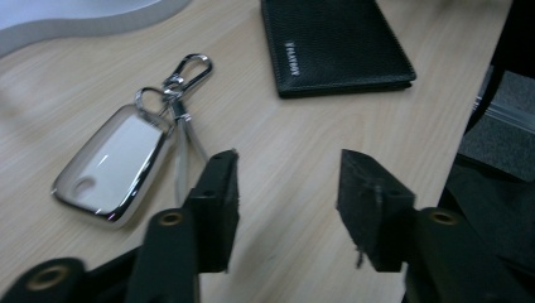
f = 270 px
Along its longest axis, the white key fob at (102, 182) measures 63 mm.
When the white key fob at (102, 182) and the black leather wallet at (337, 53) are compared by distance to the camera, the closer is the white key fob.
Going straight from the black leather wallet at (337, 53) to the white key fob at (102, 182) covers 170 mm.
